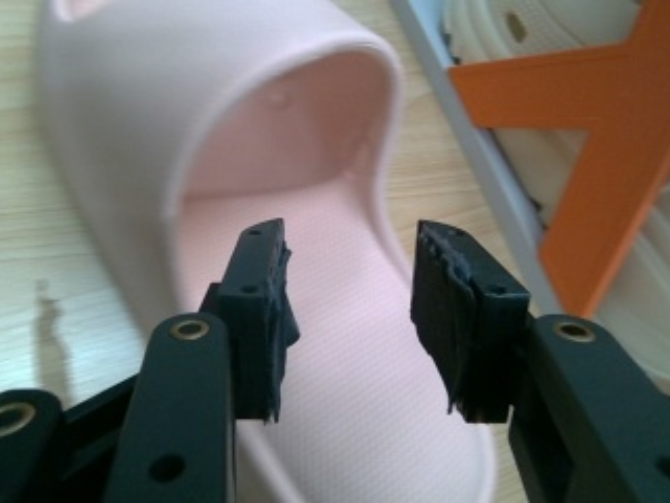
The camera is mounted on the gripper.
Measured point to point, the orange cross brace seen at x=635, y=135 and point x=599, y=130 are 1.3 cm apart.
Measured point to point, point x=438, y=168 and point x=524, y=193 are 4.3 cm apart.
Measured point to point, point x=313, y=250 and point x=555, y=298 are 11.4 cm apart.
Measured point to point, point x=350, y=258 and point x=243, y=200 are 5.0 cm apart.
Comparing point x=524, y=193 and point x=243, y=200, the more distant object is point x=524, y=193.
